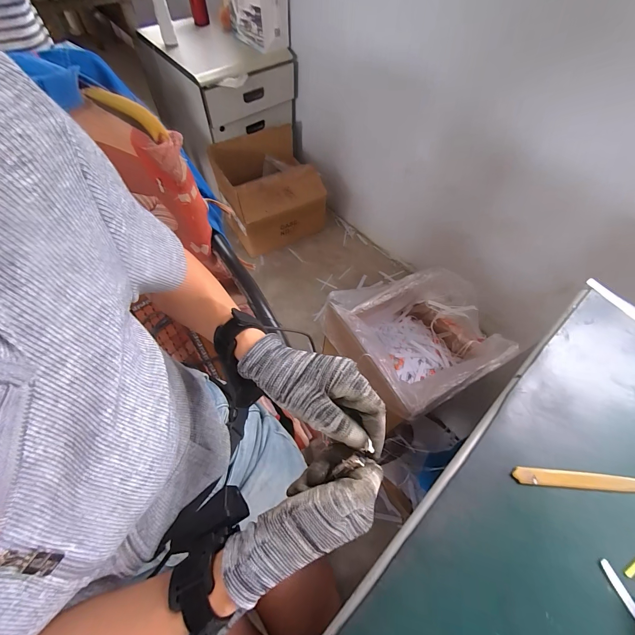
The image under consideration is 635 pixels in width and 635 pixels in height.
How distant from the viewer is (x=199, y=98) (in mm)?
1042

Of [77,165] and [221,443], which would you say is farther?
[221,443]

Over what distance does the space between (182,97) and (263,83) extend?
0.29 meters

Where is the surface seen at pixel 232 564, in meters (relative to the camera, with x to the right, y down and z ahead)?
(-0.062, 0.182, 0.226)

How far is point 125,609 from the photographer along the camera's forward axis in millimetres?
235

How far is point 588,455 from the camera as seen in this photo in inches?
13.81

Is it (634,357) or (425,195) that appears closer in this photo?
(634,357)

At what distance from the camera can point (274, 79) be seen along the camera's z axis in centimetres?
111.9

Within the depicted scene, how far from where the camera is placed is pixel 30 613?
183 mm

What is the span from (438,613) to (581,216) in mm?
1074

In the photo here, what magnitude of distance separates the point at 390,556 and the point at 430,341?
0.80 m

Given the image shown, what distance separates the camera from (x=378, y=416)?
0.849 ft

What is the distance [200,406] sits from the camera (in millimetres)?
350

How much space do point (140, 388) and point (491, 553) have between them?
1.195 feet

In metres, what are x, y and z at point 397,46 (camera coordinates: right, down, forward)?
(0.294, -0.999, 1.136)

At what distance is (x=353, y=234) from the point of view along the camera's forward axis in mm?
1473

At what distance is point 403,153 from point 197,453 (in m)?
1.25

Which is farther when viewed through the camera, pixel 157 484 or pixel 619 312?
pixel 619 312

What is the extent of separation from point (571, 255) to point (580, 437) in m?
0.85

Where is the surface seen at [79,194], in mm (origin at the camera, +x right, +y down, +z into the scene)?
(-125, -65, 162)

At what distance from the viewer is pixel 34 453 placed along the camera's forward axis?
0.16 meters

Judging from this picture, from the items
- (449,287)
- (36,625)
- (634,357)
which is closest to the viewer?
(36,625)

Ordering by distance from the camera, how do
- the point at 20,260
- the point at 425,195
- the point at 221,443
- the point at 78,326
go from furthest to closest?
1. the point at 425,195
2. the point at 221,443
3. the point at 78,326
4. the point at 20,260
